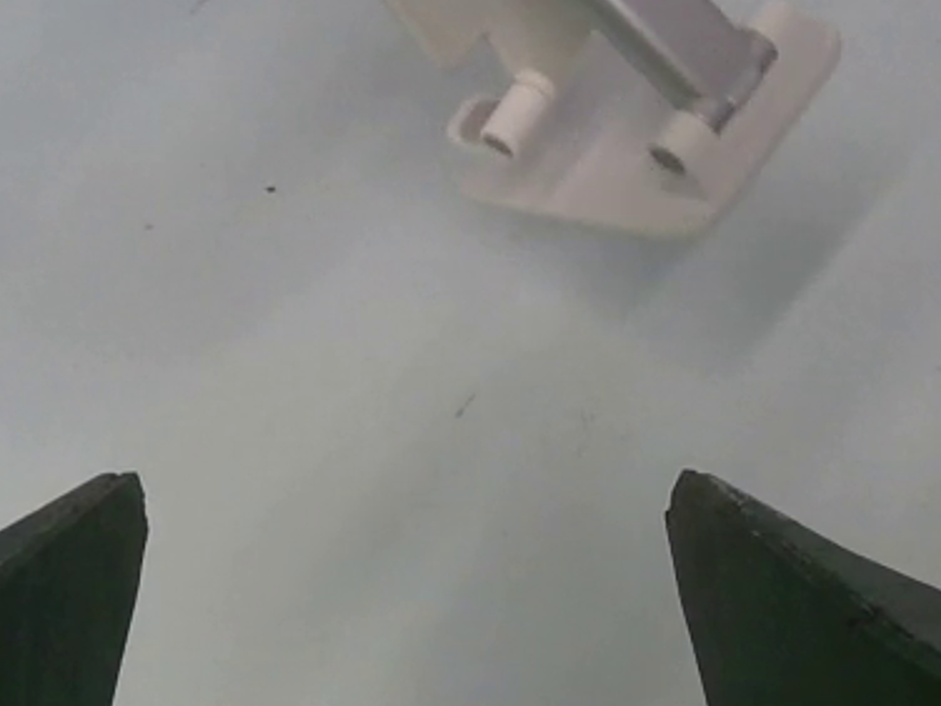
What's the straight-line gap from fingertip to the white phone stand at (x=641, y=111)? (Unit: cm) Estimated at 14.4 centimeters.
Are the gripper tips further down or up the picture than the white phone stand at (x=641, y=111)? The gripper tips are further down in the picture.
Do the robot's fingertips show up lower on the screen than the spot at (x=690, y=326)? Yes.
